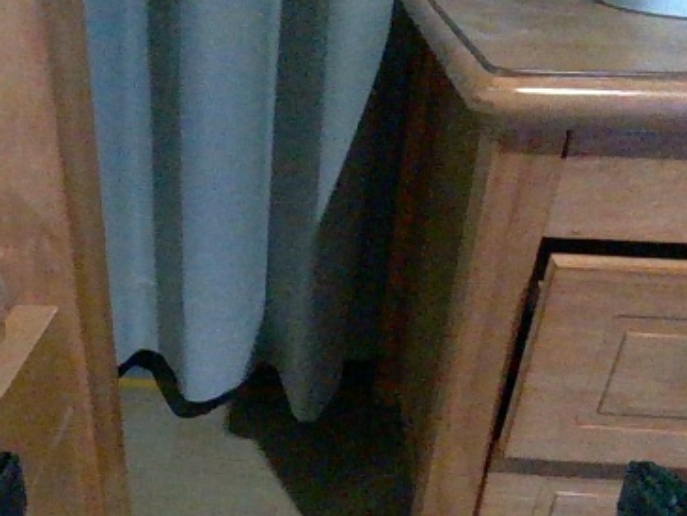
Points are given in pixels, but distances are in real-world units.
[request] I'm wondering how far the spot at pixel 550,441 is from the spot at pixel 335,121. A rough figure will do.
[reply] ~0.37m
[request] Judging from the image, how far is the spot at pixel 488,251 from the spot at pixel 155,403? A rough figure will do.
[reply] ~0.60m
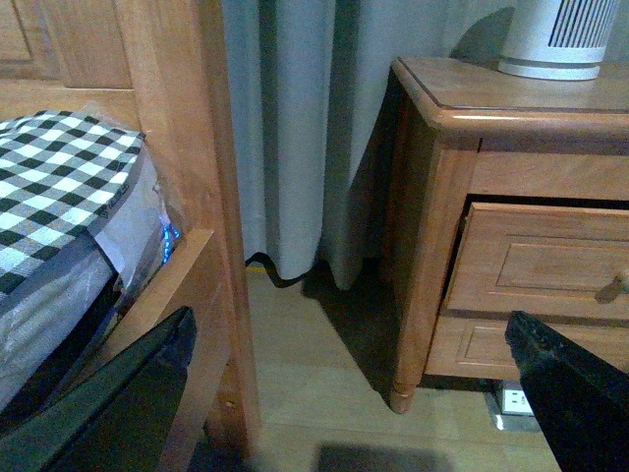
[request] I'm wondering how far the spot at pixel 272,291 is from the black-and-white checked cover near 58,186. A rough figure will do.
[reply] ~0.69m
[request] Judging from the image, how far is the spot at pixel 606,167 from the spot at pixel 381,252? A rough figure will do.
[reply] ~0.54m
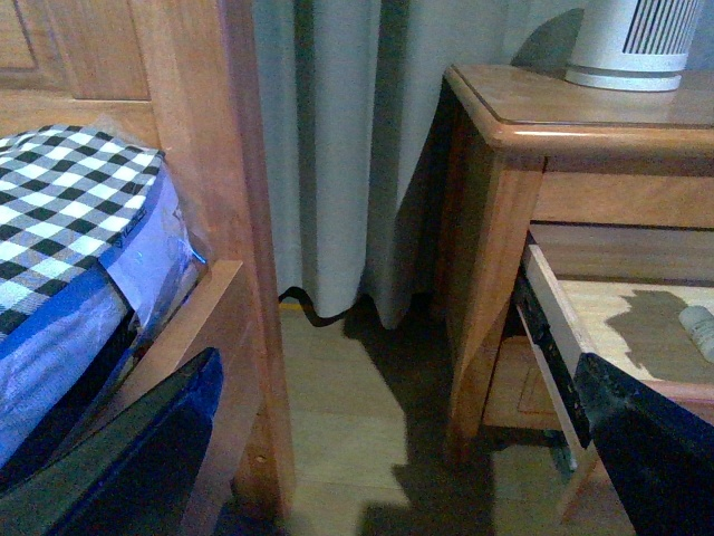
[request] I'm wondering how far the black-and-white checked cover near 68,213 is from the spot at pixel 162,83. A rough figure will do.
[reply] ~0.11m
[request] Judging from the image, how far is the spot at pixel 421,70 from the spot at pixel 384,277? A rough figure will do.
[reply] ~0.37m
